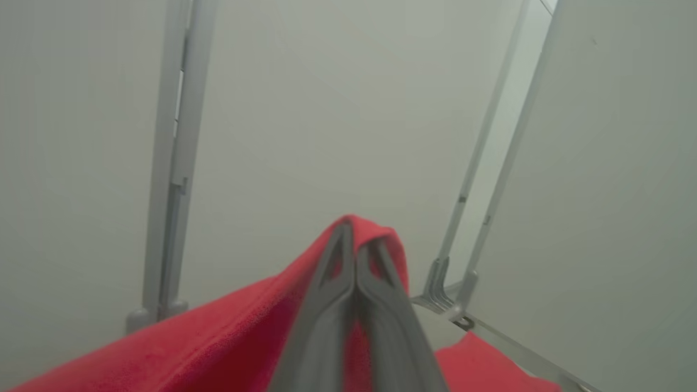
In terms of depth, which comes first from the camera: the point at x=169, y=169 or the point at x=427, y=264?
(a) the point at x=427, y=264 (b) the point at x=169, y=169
(b) the point at x=169, y=169
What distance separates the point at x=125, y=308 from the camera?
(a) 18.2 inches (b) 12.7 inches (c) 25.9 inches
(c) 25.9 inches
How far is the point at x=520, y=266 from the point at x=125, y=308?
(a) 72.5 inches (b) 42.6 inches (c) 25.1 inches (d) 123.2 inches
(b) 42.6 inches
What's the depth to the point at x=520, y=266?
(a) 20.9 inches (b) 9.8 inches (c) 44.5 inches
(c) 44.5 inches
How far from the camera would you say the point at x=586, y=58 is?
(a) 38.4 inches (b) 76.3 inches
(a) 38.4 inches
